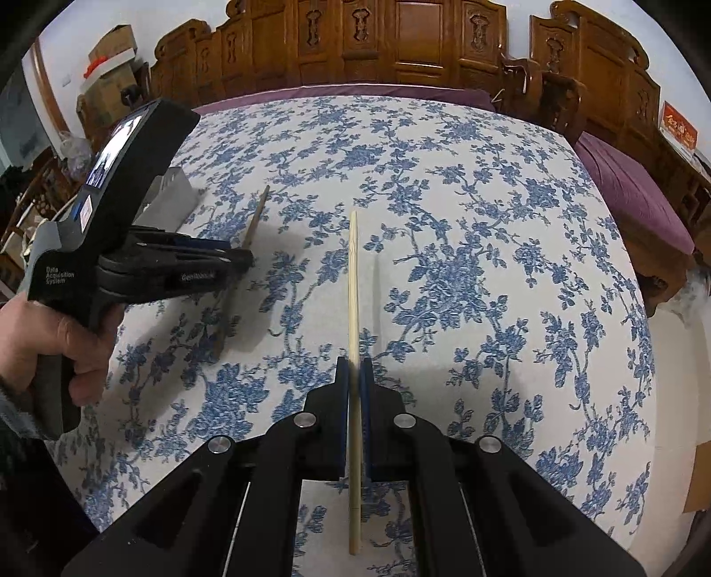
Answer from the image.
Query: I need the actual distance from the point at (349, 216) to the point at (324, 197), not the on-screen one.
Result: Close to 4.3cm.
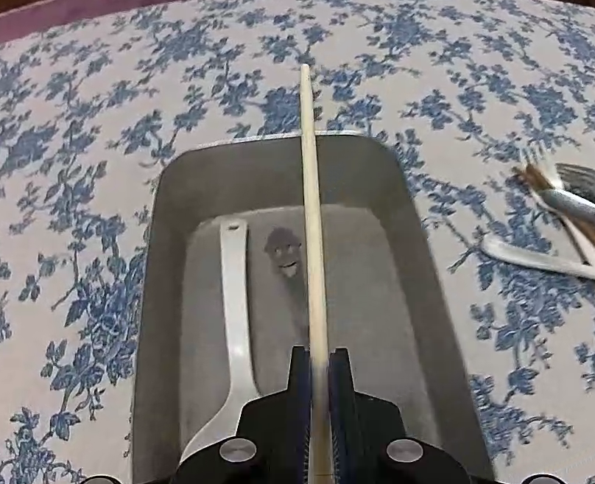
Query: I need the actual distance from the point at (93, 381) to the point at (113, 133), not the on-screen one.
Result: Close to 20.8cm.
